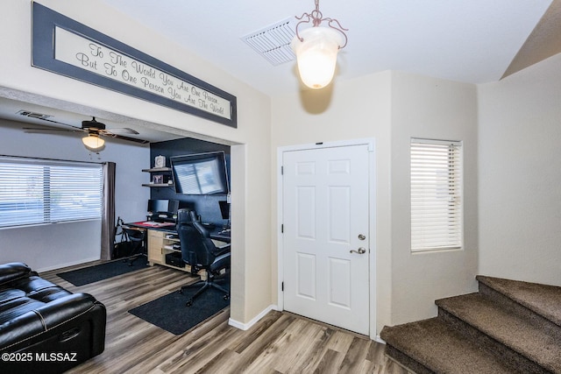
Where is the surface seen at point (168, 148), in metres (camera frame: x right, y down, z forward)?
(-2.42, -0.83, 5.29)

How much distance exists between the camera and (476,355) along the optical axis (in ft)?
6.35

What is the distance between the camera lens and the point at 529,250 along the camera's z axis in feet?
7.83

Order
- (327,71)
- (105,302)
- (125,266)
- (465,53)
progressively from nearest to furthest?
1. (327,71)
2. (465,53)
3. (105,302)
4. (125,266)

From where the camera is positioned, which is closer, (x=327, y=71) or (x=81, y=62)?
(x=327, y=71)

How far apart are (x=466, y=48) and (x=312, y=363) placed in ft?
9.39

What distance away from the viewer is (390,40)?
183 centimetres

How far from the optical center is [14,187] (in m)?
4.04

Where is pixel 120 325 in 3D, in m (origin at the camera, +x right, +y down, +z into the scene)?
(-1.72, 1.49, 2.63)

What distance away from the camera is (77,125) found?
4102 millimetres

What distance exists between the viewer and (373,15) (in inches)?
61.0

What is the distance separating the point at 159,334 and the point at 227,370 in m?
0.92

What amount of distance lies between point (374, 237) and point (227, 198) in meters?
2.66

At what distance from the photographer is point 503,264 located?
8.16 ft

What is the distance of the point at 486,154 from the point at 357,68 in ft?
5.44

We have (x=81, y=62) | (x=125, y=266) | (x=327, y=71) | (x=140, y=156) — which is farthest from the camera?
(x=140, y=156)

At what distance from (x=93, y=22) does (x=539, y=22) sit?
2.83 m

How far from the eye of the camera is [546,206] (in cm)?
230

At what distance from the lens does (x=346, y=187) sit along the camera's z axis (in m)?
2.51

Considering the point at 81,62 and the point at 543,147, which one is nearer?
the point at 81,62

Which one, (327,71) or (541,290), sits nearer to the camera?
(327,71)

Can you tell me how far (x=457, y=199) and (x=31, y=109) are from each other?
5.16 meters

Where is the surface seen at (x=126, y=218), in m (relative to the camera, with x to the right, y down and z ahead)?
(-3.37, 0.69, 5.36)
